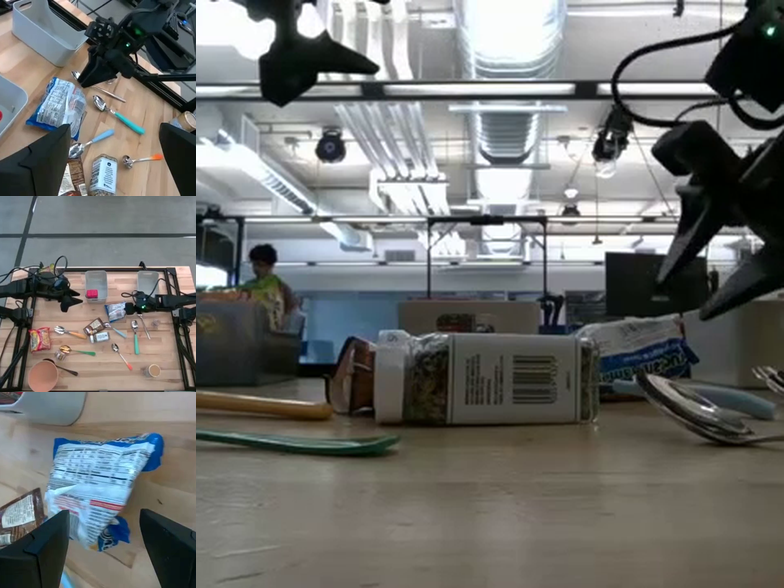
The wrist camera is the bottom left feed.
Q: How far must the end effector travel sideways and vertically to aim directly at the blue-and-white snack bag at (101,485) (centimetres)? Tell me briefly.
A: 0.4 cm left and 1.2 cm up, then it's aligned.
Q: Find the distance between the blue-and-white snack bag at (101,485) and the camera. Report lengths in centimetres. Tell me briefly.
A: 13.2 cm, roughly.
